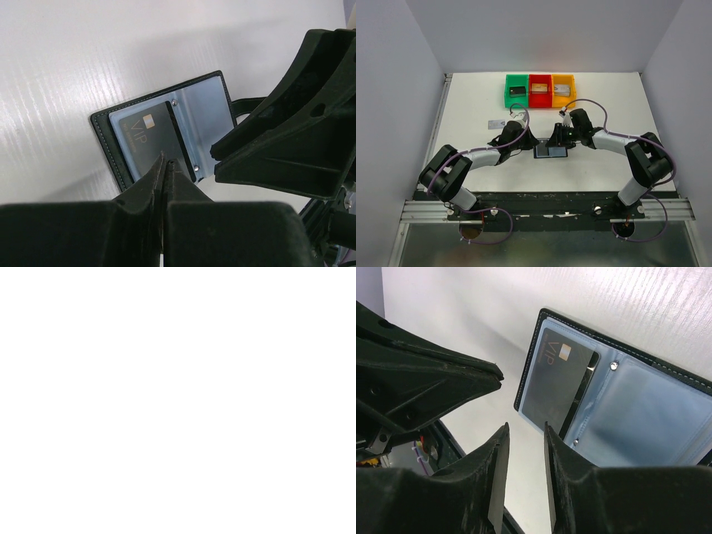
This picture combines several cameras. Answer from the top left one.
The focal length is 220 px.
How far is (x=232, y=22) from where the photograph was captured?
0.892 feet

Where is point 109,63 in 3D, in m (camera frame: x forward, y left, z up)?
(0.179, 0.058, 0.060)

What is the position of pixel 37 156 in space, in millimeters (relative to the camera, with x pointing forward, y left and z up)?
(149, 98, -14)

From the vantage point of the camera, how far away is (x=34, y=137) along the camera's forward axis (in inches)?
5.83

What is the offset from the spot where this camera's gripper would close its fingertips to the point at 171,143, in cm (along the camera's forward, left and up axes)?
(5.3, 0.1, 1.2)

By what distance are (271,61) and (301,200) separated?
240 millimetres

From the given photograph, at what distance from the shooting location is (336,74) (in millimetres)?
122

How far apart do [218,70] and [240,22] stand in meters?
0.09

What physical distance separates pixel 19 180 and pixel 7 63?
0.253ft

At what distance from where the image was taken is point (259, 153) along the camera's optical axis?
0.14 meters

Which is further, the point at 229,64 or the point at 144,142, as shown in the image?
the point at 229,64

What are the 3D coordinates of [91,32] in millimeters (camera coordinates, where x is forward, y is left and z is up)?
(171, 70, 82)

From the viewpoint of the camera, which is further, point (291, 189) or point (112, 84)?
point (112, 84)

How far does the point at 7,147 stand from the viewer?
0.458 ft

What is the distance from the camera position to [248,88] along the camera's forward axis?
287mm

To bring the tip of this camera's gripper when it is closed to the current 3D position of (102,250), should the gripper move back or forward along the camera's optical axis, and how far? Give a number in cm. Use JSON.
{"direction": "back", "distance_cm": 11.5}

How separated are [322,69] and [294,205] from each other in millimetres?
278

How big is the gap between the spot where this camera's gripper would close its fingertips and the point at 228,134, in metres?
0.06

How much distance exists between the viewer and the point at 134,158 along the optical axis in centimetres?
18.1

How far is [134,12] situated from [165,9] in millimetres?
35

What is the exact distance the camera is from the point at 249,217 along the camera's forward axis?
3.2cm

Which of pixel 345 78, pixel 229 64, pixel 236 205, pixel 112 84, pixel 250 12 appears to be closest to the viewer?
pixel 236 205

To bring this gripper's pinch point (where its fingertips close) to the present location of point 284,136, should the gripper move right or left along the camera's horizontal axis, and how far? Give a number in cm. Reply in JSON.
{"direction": "right", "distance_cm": 7.2}

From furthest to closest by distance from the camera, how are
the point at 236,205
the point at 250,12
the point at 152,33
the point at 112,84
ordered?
the point at 250,12 > the point at 152,33 > the point at 112,84 > the point at 236,205

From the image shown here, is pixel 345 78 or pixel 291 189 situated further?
pixel 291 189

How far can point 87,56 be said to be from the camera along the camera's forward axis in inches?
6.66

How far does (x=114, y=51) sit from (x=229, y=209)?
18.1 cm
